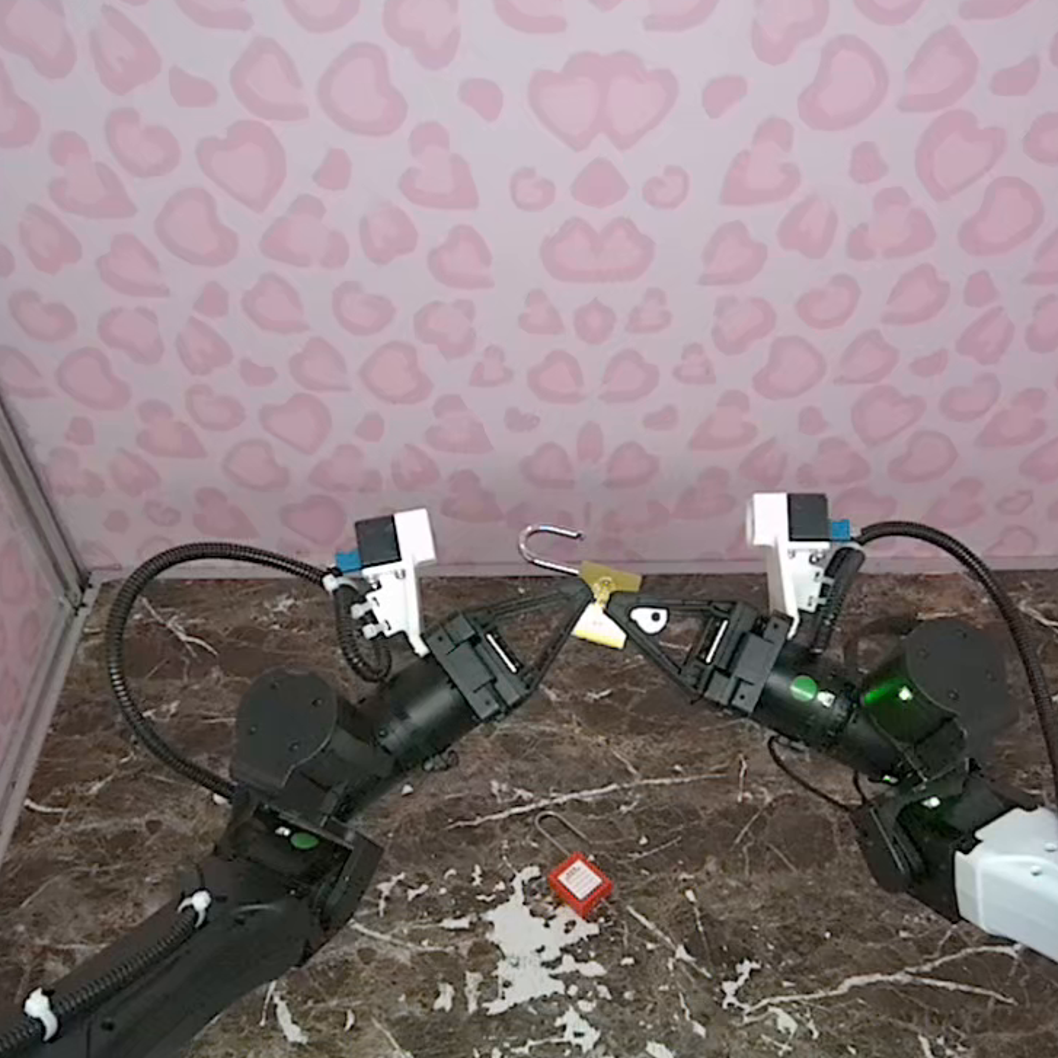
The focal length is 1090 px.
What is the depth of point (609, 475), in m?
1.175
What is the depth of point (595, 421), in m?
1.124
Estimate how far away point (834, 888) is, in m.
0.978
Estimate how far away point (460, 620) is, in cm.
63.1
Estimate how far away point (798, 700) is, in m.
0.643
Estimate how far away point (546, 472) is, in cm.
115.6
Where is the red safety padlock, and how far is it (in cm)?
(578, 882), 96.0 cm
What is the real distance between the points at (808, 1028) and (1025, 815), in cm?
36.4
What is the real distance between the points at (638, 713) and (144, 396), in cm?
59.0
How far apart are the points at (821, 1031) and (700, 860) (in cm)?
18.0
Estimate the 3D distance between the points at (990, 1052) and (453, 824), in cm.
49.6
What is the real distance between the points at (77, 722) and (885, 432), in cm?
88.4
